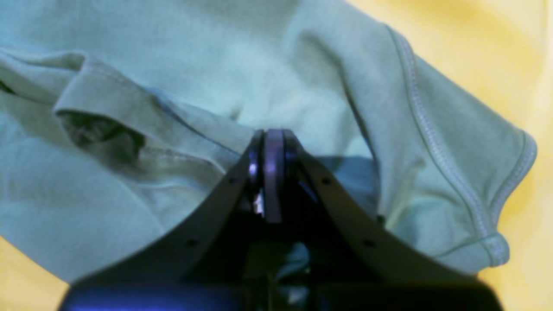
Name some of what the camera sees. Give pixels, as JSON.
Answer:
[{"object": "neckline", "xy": [143, 149]}, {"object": "hemmed sleeve", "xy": [466, 172]}]

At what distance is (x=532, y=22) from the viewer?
4.40 inches

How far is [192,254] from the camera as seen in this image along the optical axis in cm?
5.3

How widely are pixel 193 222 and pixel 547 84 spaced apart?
176 millimetres

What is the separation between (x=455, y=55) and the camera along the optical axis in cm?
11.9

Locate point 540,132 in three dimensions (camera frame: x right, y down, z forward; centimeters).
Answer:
(13.6, -1.2, 12.0)

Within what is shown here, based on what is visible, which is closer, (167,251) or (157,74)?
(167,251)

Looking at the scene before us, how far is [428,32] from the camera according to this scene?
0.117 m

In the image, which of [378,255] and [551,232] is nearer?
[378,255]

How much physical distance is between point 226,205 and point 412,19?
0.126 m

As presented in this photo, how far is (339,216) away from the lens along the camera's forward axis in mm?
67

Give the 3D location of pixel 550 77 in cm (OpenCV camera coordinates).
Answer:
(13.7, -3.9, 11.5)

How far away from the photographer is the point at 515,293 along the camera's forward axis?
0.433 feet

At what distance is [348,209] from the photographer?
7.0 centimetres

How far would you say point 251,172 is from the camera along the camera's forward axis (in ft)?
0.297
